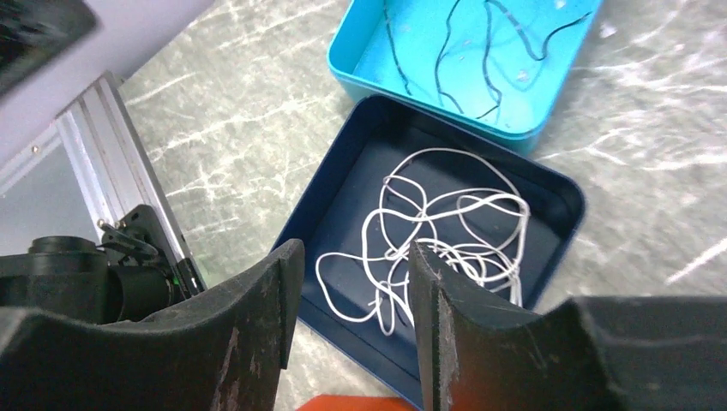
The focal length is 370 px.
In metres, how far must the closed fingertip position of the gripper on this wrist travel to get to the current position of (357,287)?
0.184

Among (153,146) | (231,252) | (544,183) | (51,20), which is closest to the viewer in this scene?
(51,20)

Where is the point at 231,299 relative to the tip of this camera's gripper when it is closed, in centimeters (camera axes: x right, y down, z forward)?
(-2.7, 0.4, -6.1)

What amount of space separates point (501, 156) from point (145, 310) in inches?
12.98

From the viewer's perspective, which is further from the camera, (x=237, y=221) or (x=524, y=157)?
(x=237, y=221)

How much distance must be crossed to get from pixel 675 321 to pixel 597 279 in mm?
287

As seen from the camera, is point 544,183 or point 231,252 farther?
point 231,252

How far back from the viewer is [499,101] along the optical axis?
319mm

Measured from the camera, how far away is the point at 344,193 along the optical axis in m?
0.345

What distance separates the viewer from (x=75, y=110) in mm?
472

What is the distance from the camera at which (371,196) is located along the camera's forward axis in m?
0.337

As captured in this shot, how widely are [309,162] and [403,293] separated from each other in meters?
0.154

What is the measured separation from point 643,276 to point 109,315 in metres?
0.409

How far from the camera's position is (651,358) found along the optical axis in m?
0.031

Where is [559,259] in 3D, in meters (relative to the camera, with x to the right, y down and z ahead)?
(0.122, 0.036, 0.238)

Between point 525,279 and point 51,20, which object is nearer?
point 51,20

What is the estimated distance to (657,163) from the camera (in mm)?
280

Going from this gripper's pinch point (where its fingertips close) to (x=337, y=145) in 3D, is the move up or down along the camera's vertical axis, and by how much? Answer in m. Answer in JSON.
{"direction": "up", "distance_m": 0.065}

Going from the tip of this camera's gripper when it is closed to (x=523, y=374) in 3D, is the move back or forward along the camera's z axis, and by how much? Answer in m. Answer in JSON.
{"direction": "back", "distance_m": 0.102}

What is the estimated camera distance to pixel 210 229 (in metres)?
0.384

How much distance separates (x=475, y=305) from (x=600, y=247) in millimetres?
252

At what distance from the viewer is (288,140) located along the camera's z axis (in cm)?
37.7

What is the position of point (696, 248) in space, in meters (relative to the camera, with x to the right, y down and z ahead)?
(0.234, 0.032, 0.263)

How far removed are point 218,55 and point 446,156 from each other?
0.292 metres

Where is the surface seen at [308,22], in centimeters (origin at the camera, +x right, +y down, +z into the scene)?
(-6.6, -19.4, 39.7)

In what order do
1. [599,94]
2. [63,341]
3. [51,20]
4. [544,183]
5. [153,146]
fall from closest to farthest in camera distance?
[63,341], [51,20], [544,183], [599,94], [153,146]

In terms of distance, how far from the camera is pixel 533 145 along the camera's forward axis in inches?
11.27
